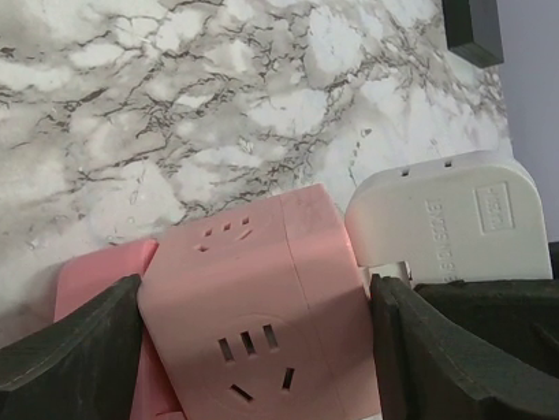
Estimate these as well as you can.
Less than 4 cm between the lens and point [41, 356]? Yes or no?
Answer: No
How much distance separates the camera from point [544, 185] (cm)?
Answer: 66.3 cm
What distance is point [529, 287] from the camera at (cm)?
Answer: 14.9 cm
